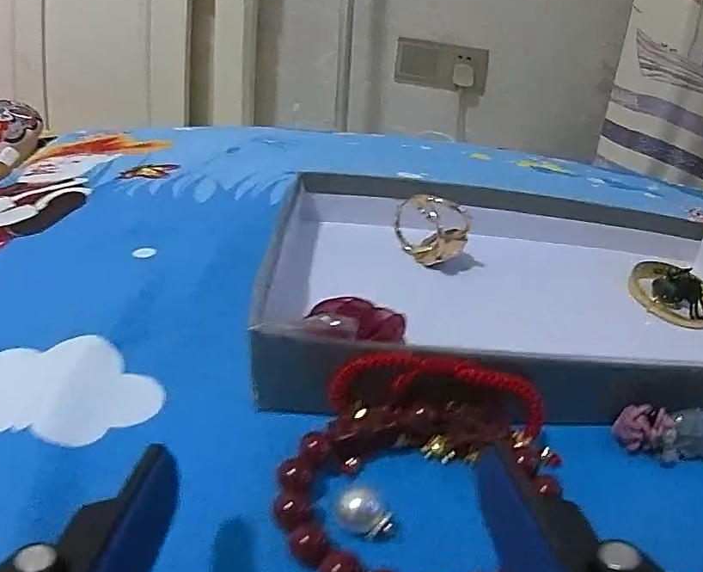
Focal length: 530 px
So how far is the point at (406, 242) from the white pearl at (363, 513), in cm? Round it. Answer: 18
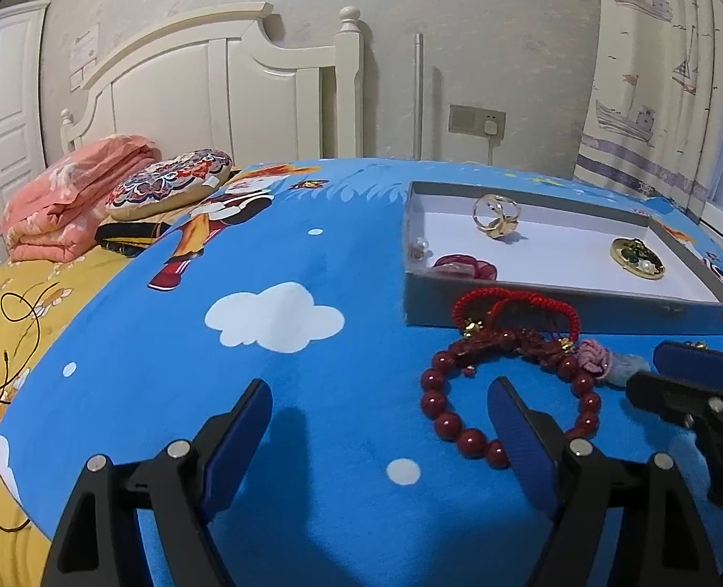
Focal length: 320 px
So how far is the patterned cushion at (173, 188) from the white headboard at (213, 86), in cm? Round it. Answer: 51
